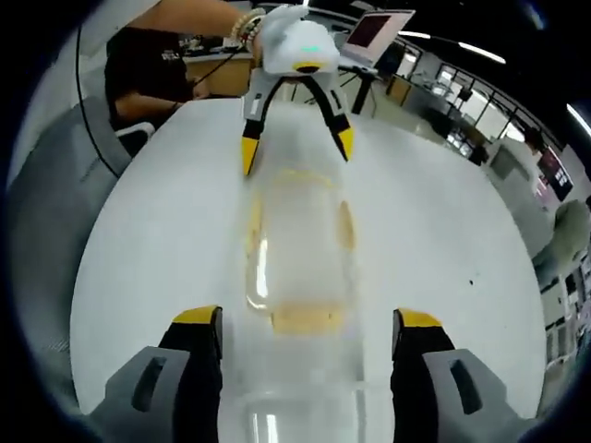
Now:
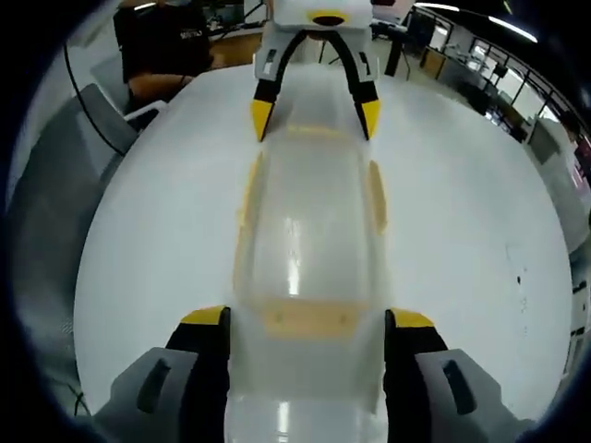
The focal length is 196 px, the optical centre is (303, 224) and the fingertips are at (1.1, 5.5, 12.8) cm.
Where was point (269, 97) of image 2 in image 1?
[254, 135]
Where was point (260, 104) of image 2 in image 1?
[248, 141]
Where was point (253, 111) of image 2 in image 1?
[242, 147]
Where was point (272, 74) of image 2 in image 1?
[258, 115]
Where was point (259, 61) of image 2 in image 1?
[248, 103]
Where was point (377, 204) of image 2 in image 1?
[348, 233]
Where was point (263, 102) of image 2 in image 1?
[250, 139]
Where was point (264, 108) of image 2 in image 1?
[251, 145]
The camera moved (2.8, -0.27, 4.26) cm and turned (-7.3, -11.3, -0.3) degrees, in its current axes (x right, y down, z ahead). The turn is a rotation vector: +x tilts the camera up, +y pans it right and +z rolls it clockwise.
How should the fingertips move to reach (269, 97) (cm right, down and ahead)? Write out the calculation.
Same point in image 1: (254, 135)
Lens distortion: too large to triangulate
Depth by eye ≈ 16.3 cm
Right of the camera ≈ -3.4 cm
Down from the camera ≈ -12.7 cm
From the fingertips = (right, down, depth) - fingertips = (-3.4, -12.7, 16.3) - (1.1, 5.5, 12.8) = (-4.5, -18.2, 3.5) cm
Is that point where the fingertips would close? no
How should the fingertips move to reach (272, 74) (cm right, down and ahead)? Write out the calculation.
Same point in image 1: (258, 115)
Lens distortion: too large to triangulate
Depth by eye ≈ 14.5 cm
Right of the camera ≈ -2.9 cm
Down from the camera ≈ -14.4 cm
From the fingertips = (right, down, depth) - fingertips = (-2.9, -14.4, 14.5) - (1.1, 5.5, 12.8) = (-4.0, -19.9, 1.7) cm
Is that point where the fingertips would close? no
